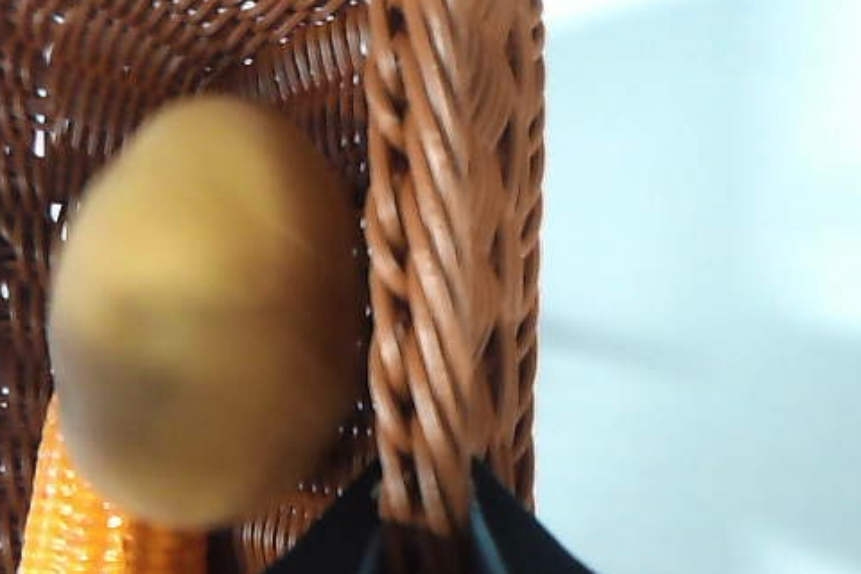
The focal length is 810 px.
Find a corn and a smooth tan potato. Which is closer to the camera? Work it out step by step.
Corn: pixel (101, 573), depth ≈ 19.2 cm
Smooth tan potato: pixel (205, 318), depth ≈ 16.5 cm
Comparison: 16.5 < 19.2
Answer: smooth tan potato
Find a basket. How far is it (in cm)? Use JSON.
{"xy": [377, 17], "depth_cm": 11.3}
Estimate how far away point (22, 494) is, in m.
0.224
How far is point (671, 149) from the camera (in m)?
0.294
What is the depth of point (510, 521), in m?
0.106
